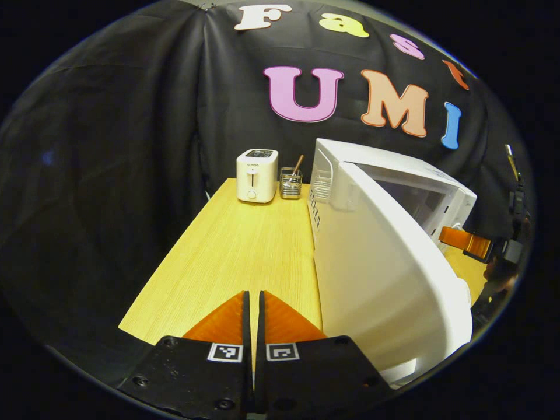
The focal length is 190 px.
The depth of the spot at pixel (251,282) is 324 mm.
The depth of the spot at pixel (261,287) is 318 mm.
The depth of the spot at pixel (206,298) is 274 mm.
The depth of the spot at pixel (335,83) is 543 mm.
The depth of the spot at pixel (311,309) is 282 mm.
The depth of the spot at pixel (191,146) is 687 mm.
